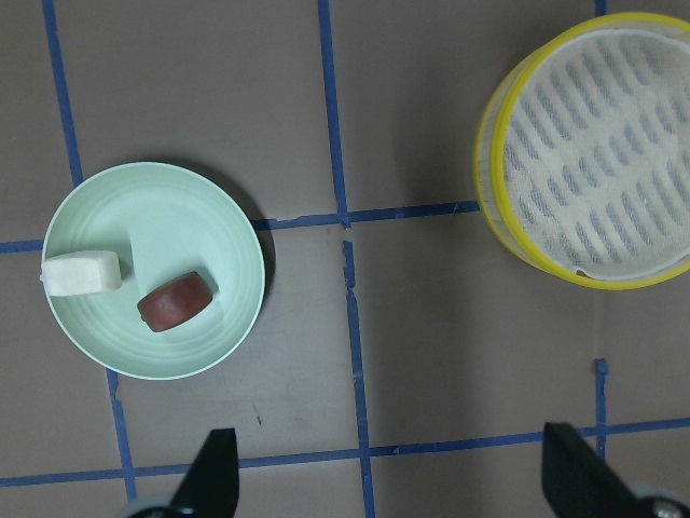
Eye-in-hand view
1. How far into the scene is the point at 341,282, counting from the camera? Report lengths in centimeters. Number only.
48.1
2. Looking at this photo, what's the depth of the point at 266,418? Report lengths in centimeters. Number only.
50.2
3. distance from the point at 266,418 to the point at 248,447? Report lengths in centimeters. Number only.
3.7
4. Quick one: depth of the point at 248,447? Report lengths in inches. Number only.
19.9
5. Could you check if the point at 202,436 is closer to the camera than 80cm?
yes
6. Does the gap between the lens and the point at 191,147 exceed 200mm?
yes
